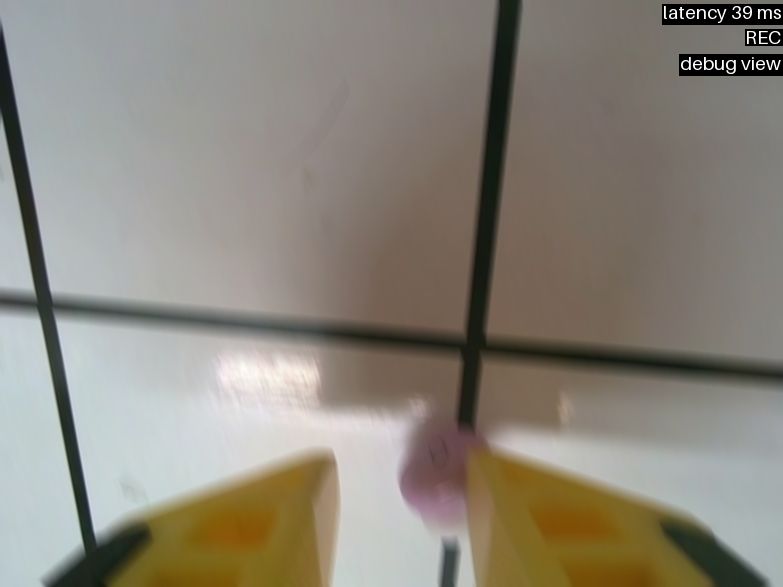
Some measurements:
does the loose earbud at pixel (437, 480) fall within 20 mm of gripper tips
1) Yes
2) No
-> 1) Yes
